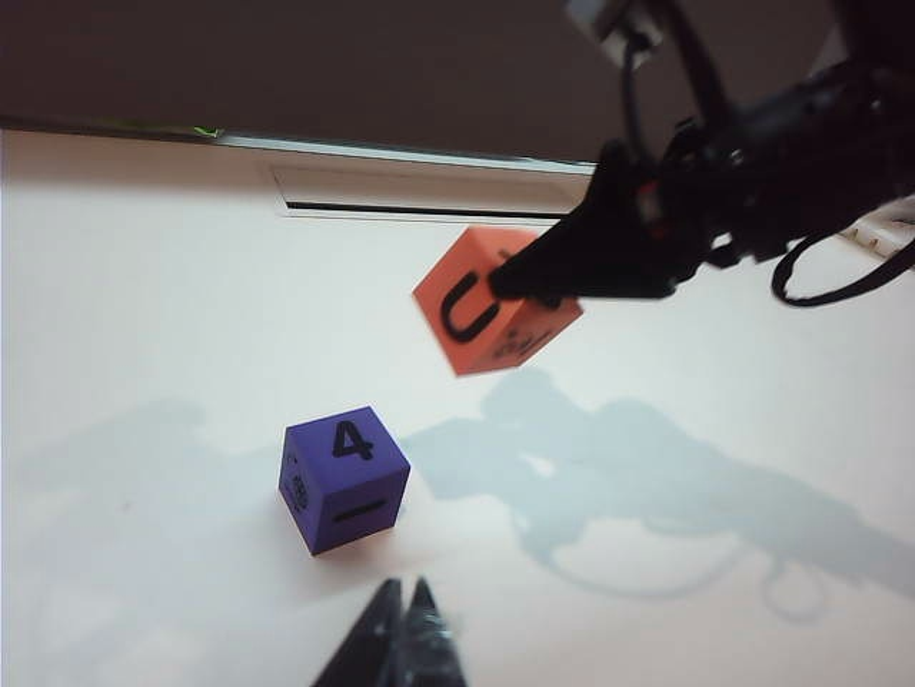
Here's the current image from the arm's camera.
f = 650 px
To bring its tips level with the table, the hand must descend 225 mm.
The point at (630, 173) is 237 mm above the table.
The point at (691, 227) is 228 mm above the table.
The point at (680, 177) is 238 mm above the table.
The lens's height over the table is 311 mm.
